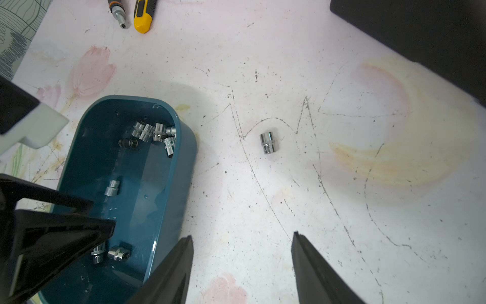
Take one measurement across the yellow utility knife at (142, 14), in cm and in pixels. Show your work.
Real span: about 3.4 cm
Edge pixels: (134, 13), (152, 17)
Span in pixels = sqrt((152 - 134)^2 + (17 - 13)^2) = 18 px
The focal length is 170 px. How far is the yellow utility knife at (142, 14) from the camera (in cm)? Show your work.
Depth = focal length * real span / span in pixels = 170 * 3.4 / 18 = 32.1 cm
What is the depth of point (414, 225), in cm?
18.0
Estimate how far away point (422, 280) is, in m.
0.171
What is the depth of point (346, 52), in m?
0.230
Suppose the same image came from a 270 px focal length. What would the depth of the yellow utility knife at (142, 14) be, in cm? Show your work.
Depth = focal length * real span / span in pixels = 270 * 3.4 / 18 = 51.0 cm
